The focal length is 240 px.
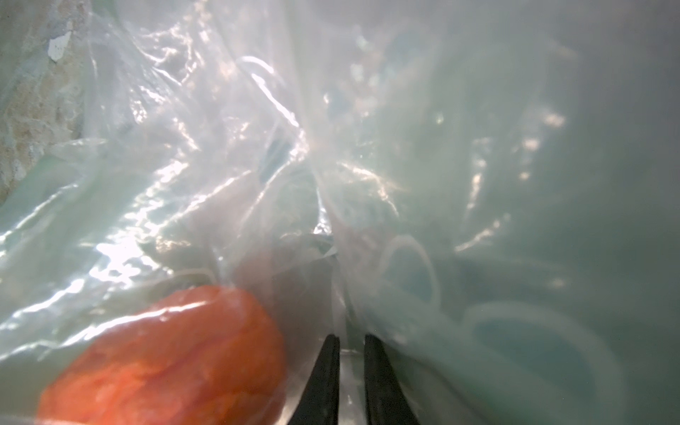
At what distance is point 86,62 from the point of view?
12.1 cm

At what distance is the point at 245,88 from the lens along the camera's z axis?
90mm

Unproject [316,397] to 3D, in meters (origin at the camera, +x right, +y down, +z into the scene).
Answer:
(-0.008, 0.047, 0.065)

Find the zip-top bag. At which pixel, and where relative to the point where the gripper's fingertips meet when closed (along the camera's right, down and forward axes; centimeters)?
[220, 165], offset (-4.8, -6.7, -0.4)

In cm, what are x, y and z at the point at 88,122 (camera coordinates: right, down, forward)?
(-12.3, -3.9, 11.4)

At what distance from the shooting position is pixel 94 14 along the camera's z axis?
0.402 ft

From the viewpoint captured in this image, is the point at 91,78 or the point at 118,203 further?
the point at 91,78

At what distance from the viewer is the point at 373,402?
6.4 cm

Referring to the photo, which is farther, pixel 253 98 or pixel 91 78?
pixel 91 78

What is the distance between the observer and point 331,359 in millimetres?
79

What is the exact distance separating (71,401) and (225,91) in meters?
0.10

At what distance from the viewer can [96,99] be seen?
4.60 inches

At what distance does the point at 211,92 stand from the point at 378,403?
0.379 ft

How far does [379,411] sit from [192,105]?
12.1 cm

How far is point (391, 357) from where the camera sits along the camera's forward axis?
96mm

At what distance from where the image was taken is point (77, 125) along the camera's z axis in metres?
0.11

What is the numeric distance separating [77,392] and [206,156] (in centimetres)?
7.3

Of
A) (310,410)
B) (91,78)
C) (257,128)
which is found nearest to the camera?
(310,410)
